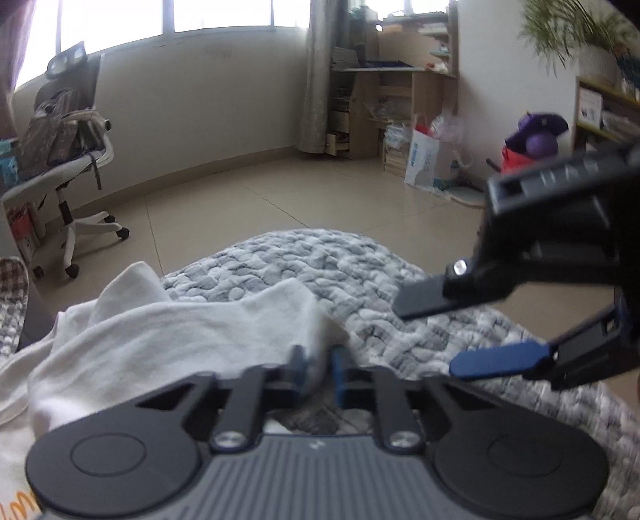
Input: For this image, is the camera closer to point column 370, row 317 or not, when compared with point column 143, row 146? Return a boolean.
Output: True
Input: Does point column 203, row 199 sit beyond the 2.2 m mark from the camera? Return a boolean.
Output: False
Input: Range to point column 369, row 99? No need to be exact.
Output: Roughly 1.91 m.
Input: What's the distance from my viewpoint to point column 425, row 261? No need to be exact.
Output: Roughly 1.01 m.
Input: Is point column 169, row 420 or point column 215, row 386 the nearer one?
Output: Point column 169, row 420.
